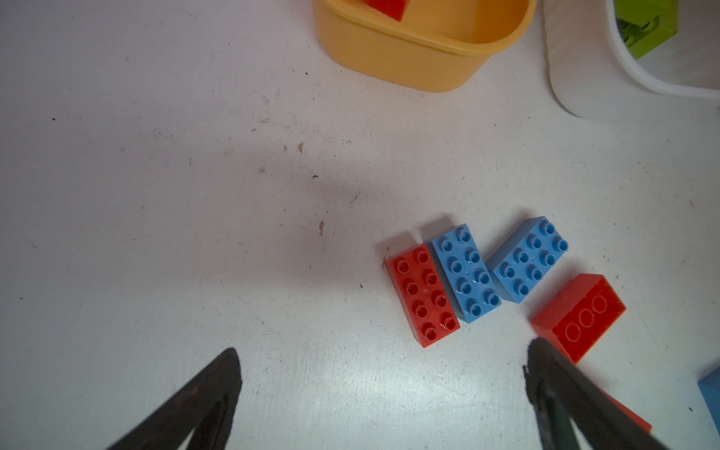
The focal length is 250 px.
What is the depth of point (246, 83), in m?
0.207
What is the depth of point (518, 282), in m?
0.196
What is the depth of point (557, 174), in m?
0.233
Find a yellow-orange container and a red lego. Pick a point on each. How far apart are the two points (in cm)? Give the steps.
Yellow-orange container: at (426, 52), depth ≈ 17.0 cm
Red lego: at (576, 319), depth ≈ 19.7 cm
Difference in the image plane ≈ 21.8 cm
Depth difference = 19.7 - 17.0 = 2.7 cm
Straight-line distance = √(difference in the image plane² + depth difference²) = √(21.8² + 2.7²) = 22.0 cm
